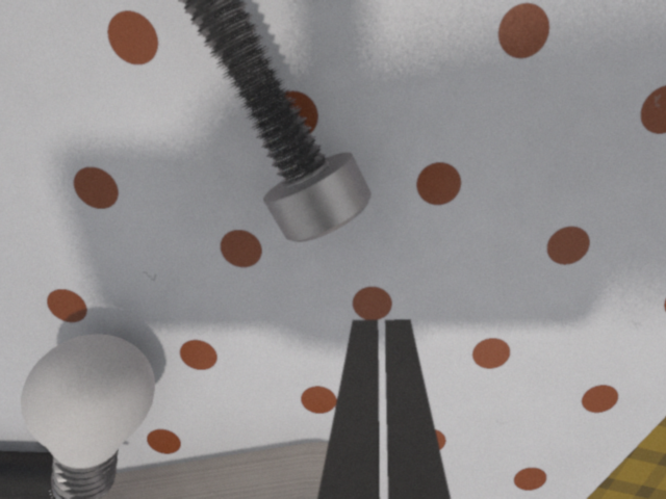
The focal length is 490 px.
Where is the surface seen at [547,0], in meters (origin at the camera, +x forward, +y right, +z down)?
(0.103, 0.047, -0.054)

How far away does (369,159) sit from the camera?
122 mm

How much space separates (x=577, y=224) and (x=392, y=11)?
0.229 feet

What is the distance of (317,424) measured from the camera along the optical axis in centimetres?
16.0

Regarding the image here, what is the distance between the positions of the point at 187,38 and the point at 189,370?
0.09 metres

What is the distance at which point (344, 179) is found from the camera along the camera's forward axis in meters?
0.10

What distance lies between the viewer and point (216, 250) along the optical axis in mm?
136

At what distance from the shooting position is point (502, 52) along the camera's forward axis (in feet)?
0.35

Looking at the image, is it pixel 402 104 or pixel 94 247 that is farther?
pixel 94 247

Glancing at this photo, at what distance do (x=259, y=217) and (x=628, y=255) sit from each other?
99 mm

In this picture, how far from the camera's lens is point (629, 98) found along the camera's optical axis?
0.358 ft

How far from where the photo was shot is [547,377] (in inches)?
5.69

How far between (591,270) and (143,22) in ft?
0.42

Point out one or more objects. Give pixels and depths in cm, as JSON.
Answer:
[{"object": "bulb", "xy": [86, 409], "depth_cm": 12.6}, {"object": "bolt", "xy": [304, 171], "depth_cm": 10.8}]

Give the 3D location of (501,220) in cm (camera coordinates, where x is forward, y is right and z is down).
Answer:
(12.5, 4.4, -0.7)

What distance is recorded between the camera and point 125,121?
124mm
